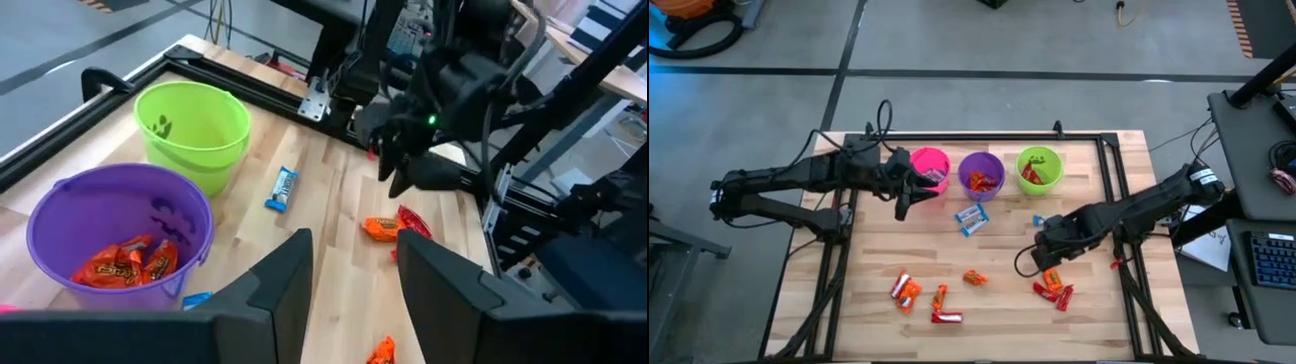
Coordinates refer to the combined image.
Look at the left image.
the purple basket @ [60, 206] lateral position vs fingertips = left: 26.0 cm
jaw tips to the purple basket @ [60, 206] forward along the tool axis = 18.2 cm
